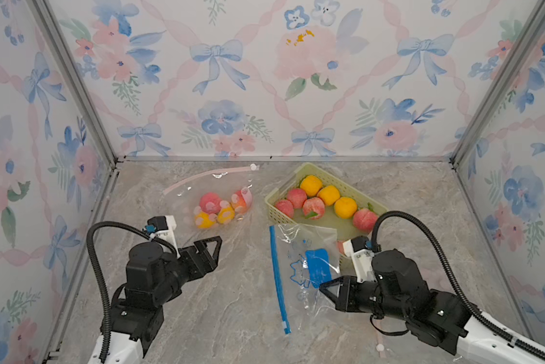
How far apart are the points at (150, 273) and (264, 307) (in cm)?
39.0
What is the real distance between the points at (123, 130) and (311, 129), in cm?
60.8
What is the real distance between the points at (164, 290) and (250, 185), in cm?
42.8
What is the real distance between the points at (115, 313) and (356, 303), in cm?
42.5
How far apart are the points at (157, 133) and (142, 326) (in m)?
0.755
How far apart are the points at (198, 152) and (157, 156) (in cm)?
14.6
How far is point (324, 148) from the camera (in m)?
1.235
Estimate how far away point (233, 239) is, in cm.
102.7
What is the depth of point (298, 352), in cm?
84.0
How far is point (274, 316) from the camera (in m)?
0.894
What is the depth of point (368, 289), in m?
0.669
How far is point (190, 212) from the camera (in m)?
0.956
